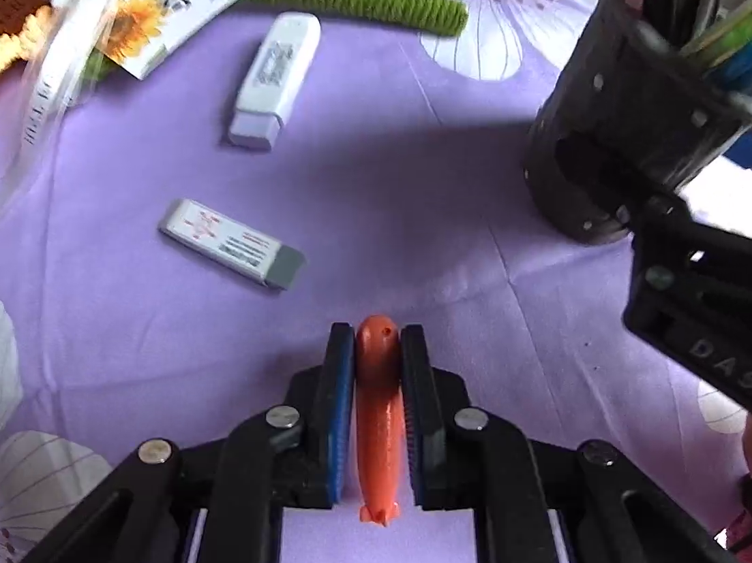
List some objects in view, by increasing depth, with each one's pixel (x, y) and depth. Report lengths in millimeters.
1. white and gray eraser: [262, 258], 146 mm
2. white and gray eraser: [268, 92], 172 mm

